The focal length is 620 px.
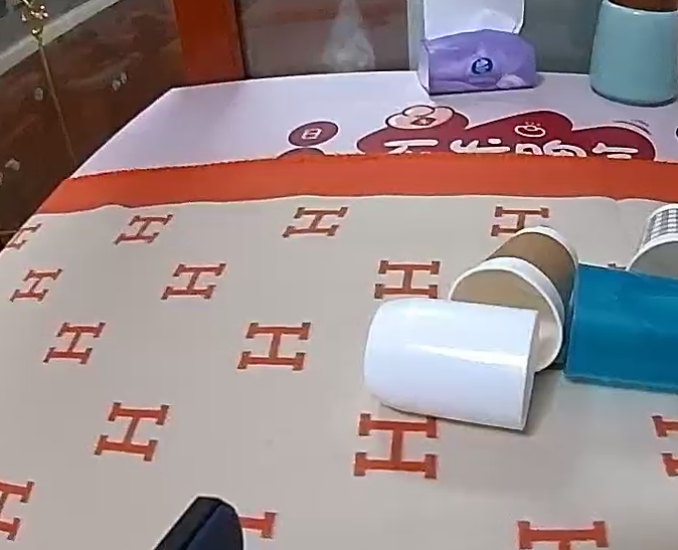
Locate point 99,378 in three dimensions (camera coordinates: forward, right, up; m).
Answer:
(0.417, -0.175, -0.069)

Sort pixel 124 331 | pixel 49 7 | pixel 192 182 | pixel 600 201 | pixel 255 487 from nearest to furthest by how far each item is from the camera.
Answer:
pixel 255 487 → pixel 124 331 → pixel 600 201 → pixel 192 182 → pixel 49 7

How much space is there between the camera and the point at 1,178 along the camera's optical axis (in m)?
1.301

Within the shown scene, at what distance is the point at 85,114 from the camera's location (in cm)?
103.2

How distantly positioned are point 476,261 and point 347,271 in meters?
0.097

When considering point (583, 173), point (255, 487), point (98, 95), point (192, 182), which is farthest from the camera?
point (98, 95)

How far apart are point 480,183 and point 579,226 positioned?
108mm

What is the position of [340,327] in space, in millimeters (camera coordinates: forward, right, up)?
(420, 1, -35)

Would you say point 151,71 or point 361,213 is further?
point 151,71

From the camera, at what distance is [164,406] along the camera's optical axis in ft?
1.273

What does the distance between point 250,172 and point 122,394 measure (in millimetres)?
291

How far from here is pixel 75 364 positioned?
433mm

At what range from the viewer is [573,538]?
270 mm

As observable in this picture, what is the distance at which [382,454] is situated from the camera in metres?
0.332

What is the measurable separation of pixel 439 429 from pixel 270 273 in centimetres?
19.8

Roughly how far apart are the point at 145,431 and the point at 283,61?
2.118ft

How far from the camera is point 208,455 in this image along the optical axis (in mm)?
351

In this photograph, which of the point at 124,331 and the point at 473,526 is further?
the point at 124,331

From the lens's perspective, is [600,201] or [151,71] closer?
[600,201]

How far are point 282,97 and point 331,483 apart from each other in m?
0.580

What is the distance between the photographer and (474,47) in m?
0.701

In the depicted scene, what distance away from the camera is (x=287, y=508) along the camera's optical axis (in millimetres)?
315

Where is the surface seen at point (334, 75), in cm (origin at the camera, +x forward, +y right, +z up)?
(82.7, -1.5, 27.3)
